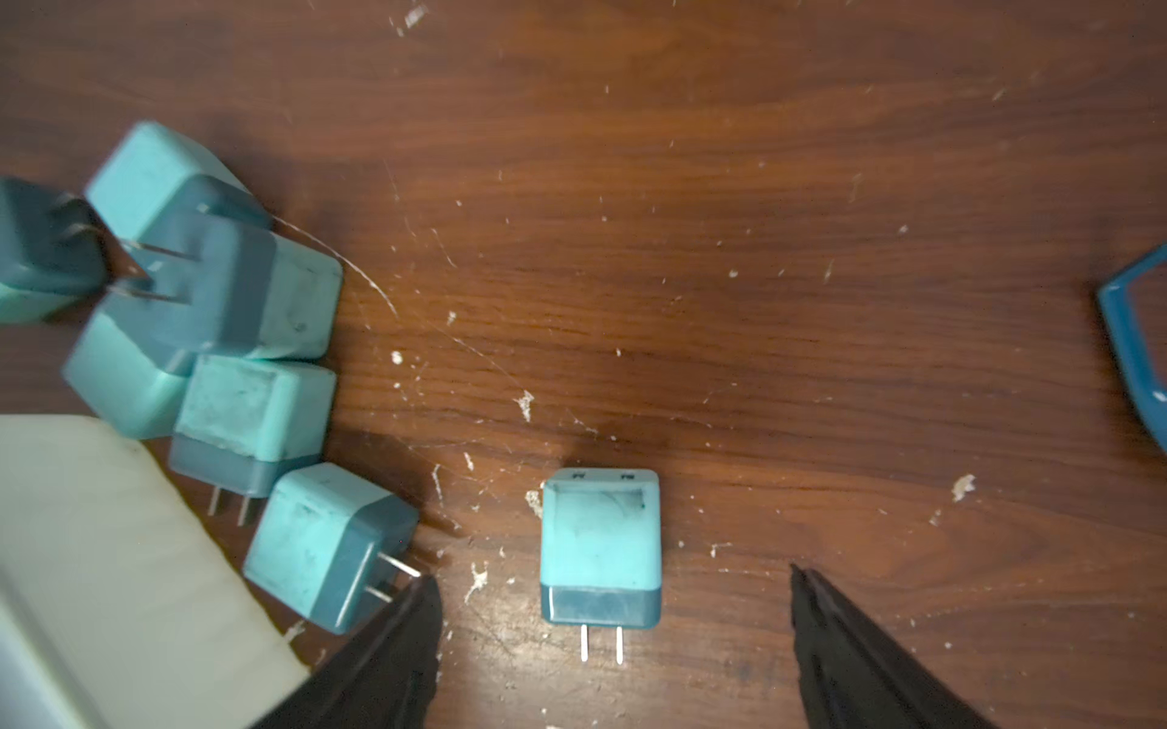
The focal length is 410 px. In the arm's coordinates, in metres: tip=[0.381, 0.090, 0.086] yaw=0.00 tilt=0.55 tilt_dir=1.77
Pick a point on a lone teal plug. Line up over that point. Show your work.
Lone teal plug: at (600, 548)
Spot straight below the gripper: (606, 545)
Offset right in the picture ≈ -0.002 m
Offset up in the picture ≈ -0.001 m
Picture right, in the arm's axes = (cos(yaw), sin(yaw)) = (cos(0.00), sin(0.00)) = (1.000, 0.000)
Picture up, in the arm's axes = (-sin(yaw), cos(yaw)) = (0.000, 1.000)
Move = offset right × picture right + offset up × picture up = -0.002 × (1.000, 0.000) + (-0.001) × (0.000, 1.000) = (-0.002, -0.001) m
Target = tip + move = (0.381, 0.090) + (-0.002, -0.001) = (0.379, 0.089) m
Distance to move = √((-0.002)² + (-0.001)²) = 0.002 m
Lined up already (within 0.02 m)? 0.002 < 0.02, so yes
